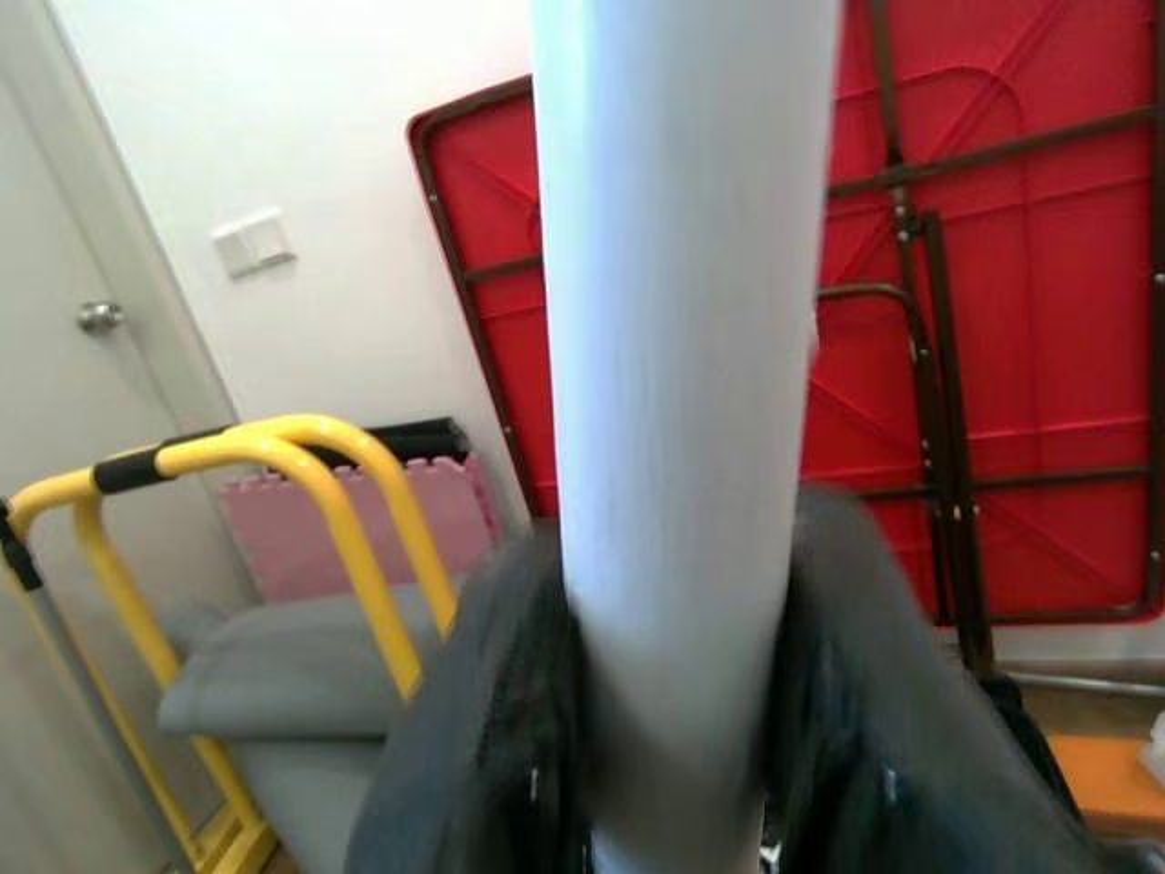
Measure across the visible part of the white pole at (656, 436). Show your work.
Physical size ≈ 2.2 cm
Edges: (556, 436), (800, 436)
Size in pixels = 800 − 556 = 244 px
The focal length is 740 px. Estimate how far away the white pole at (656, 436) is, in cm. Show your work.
Depth = focal length × physical size ÷ size in pixels = 740 × 2.2 ÷ 244 = 6.7 cm
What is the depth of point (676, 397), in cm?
6.1
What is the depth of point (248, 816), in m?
1.222
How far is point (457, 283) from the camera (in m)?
1.015
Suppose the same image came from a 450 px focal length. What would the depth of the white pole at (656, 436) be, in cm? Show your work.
Depth = focal length × physical size ÷ size in pixels = 450 × 2.2 ÷ 244 = 4.1 cm
